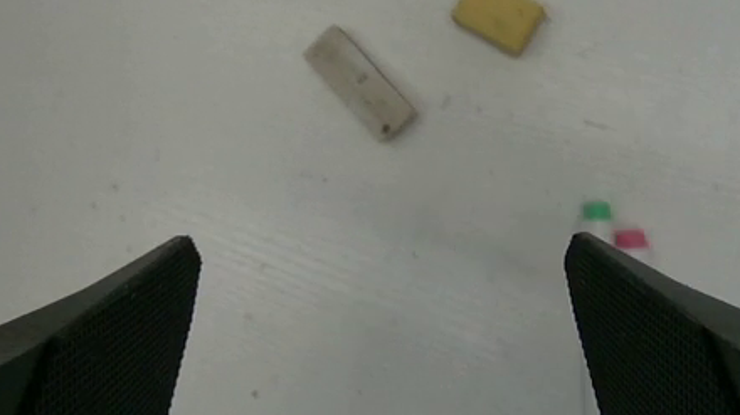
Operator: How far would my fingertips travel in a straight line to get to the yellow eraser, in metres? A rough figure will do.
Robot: Approximately 0.15 m.
